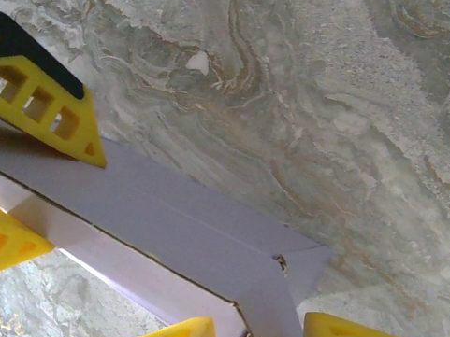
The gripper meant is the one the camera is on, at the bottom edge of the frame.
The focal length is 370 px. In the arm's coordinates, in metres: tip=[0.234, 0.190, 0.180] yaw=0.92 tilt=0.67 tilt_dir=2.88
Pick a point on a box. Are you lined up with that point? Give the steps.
Box: at (189, 252)
Spot straight below the gripper: (329, 284)
Gap right in the picture ≈ -0.026 m
Gap up in the picture ≈ 0.021 m
Picture right, in the arm's axes = (cos(yaw), sin(yaw)) = (cos(0.92), sin(0.92)) = (0.606, 0.796)
Picture up, in the arm's axes = (-sin(yaw), cos(yaw)) = (-0.796, 0.606)
Move = gap right × picture right + gap up × picture up = -0.026 × (0.606, 0.796) + 0.021 × (-0.796, 0.606) = (-0.032, -0.008) m
Target = tip + move = (0.234, 0.190) + (-0.032, -0.008) = (0.202, 0.182) m
Distance to move = √((-0.032)² + (-0.008)²) = 0.033 m
Lined up (within 0.02 m)? 0.033 ≥ 0.02, so no
